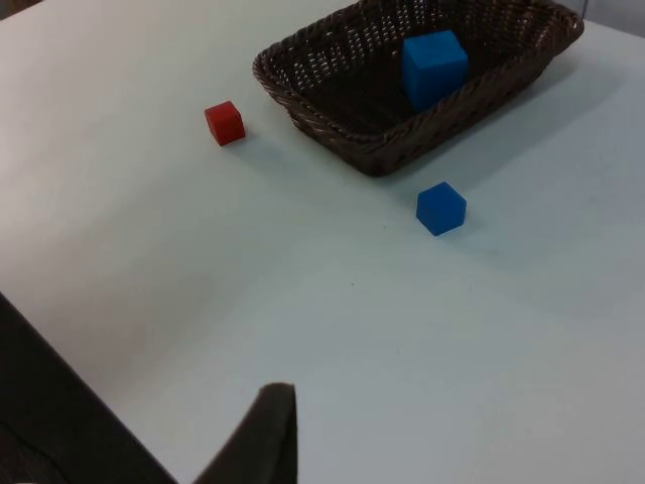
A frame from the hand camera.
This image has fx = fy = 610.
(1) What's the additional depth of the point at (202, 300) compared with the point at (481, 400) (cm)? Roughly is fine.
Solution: 8
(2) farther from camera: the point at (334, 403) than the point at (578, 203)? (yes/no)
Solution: No.
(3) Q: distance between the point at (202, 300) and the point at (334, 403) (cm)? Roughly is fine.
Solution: 14
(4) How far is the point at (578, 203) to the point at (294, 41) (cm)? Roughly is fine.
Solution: 31
